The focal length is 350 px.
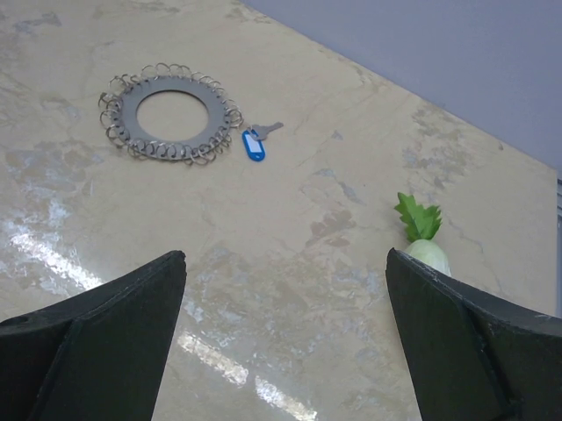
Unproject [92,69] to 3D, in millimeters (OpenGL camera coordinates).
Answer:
(-248, 185, -433)

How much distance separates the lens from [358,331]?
1.125 ft

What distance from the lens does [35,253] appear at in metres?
0.308

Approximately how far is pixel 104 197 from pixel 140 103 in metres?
0.140

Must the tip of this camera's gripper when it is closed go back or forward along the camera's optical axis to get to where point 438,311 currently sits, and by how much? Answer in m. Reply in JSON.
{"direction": "back", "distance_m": 0.053}

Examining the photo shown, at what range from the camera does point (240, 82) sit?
484 millimetres

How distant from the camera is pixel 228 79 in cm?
48.1

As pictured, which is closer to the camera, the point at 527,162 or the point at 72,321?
the point at 72,321

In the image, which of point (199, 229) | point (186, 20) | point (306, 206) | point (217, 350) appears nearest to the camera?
point (217, 350)

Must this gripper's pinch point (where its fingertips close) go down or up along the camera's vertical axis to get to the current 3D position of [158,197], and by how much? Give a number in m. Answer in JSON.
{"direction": "up", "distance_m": 0.037}

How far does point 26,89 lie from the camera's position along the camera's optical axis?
0.394 m

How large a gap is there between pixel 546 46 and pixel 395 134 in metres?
0.218

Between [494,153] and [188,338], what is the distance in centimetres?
51.9

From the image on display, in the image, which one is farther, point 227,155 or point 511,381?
point 227,155

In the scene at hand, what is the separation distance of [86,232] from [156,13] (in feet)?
1.229

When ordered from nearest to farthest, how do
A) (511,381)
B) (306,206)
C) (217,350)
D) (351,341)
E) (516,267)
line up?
1. (511,381)
2. (217,350)
3. (351,341)
4. (306,206)
5. (516,267)

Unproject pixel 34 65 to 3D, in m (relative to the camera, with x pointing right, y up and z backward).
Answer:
(-0.308, 0.183, -0.414)

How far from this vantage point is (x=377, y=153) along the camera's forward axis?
0.475 m

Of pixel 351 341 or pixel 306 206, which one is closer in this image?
pixel 351 341

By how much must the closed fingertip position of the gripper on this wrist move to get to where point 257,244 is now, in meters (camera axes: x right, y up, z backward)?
(-0.030, -0.012, -0.215)

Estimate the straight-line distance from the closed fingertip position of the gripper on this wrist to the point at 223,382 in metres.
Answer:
0.197

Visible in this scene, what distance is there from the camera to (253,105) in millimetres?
467

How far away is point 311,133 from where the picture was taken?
18.30 inches

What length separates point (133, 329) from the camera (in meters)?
0.098

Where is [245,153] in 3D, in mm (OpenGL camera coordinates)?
(-52, 77, -423)

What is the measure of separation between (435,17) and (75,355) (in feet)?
1.882

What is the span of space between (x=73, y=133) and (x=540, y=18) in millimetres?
583
